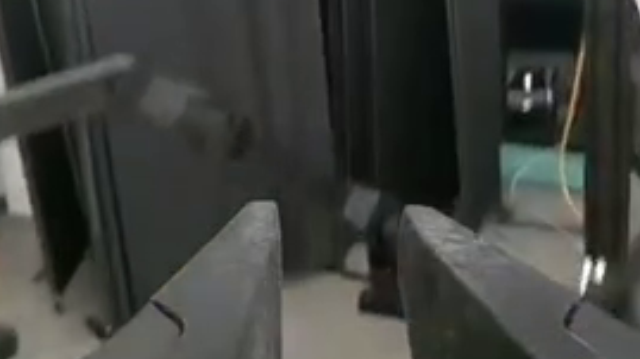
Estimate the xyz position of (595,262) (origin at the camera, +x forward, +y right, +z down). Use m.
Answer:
(0.806, 0.277, 0.082)

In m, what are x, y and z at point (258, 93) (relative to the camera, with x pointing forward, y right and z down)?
(2.677, -0.219, -0.303)

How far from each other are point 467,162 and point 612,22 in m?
2.465

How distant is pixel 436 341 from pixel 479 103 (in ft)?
10.211

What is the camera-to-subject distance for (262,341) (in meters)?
0.078

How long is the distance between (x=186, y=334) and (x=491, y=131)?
3.237 metres

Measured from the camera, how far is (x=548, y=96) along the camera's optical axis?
374.0cm

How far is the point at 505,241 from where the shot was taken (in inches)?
125.19

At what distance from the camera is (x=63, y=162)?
9.369 feet

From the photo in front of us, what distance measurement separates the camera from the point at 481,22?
9.967ft

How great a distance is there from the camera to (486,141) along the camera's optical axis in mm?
3206

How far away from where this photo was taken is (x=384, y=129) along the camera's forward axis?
3064mm

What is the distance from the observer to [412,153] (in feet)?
10.350

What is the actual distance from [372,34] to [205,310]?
291.3 cm

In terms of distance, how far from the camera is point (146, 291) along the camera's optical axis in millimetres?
2618

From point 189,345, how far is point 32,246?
3673 millimetres

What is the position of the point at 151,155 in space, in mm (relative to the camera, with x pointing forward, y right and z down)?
(2489, -551, -81)

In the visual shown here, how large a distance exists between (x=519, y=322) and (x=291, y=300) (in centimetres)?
276.9
